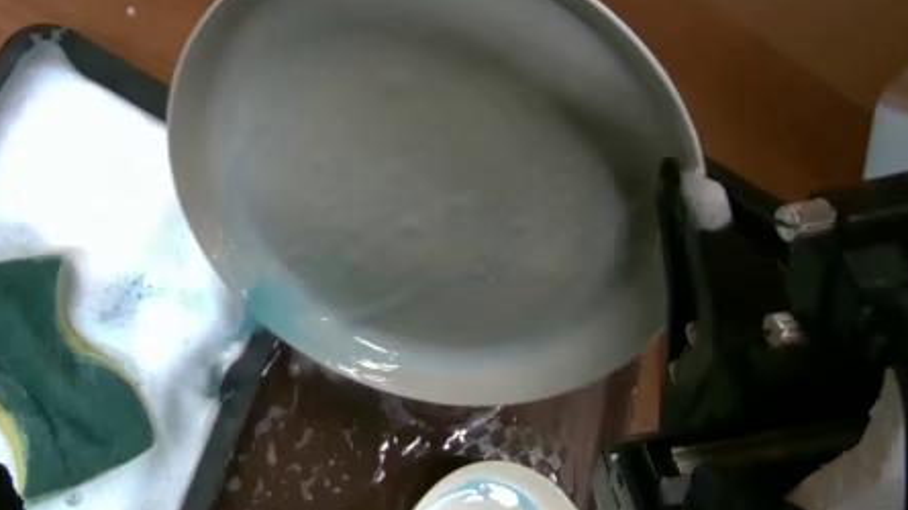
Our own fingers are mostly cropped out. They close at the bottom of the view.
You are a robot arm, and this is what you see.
1. What about the soapy tray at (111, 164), within 20 centimetres of the jaw tips?
(A) Yes
(B) No
B
